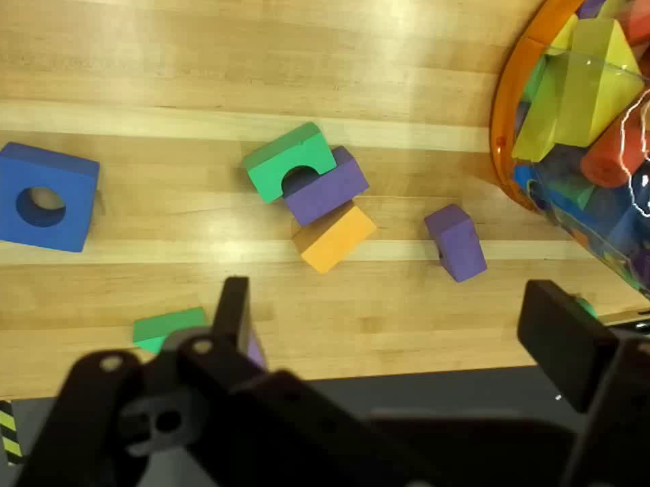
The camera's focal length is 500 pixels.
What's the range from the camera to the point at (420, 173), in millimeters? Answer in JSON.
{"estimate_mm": 521}

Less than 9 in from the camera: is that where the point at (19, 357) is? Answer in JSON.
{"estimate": false}

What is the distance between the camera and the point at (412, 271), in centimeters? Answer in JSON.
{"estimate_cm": 57.9}

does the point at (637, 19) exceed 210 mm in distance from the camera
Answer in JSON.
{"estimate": true}

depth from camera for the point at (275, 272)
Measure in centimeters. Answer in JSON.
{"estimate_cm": 53.1}

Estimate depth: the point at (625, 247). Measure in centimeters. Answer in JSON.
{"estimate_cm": 40.8}

